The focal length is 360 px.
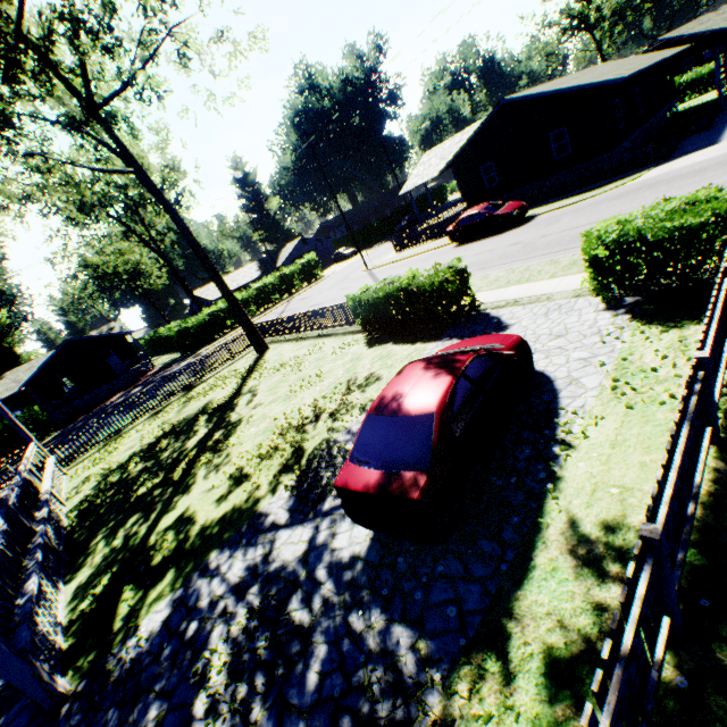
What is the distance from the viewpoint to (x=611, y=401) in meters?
5.86

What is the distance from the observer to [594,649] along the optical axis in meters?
3.31

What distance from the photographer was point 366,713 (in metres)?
3.66

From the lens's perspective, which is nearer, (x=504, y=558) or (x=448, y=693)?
(x=448, y=693)

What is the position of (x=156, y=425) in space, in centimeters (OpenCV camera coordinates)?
(-1019, 304, 1786)

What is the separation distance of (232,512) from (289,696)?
4.39m

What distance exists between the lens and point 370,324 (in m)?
14.5

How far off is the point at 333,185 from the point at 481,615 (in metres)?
77.1

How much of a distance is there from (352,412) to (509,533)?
5.41 metres

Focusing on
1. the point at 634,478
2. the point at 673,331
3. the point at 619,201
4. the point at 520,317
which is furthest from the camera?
the point at 619,201

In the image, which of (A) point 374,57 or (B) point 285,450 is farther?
(A) point 374,57

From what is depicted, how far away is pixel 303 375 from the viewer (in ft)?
46.9

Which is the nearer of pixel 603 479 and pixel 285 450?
pixel 603 479

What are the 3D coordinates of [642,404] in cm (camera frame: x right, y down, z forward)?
(423, 63, 552)

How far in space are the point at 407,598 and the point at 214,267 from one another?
1955cm

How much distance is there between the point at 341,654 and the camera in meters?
4.27

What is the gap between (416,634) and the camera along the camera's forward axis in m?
4.10

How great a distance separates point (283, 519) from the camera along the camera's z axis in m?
6.96

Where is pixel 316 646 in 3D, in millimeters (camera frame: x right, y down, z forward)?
(-582, 3499, 4488)

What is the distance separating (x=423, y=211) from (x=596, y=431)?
60.1 m

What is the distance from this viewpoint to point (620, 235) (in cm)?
757

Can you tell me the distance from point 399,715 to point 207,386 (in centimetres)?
1923

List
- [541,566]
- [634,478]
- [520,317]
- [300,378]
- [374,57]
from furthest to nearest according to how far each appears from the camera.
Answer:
[374,57], [300,378], [520,317], [634,478], [541,566]
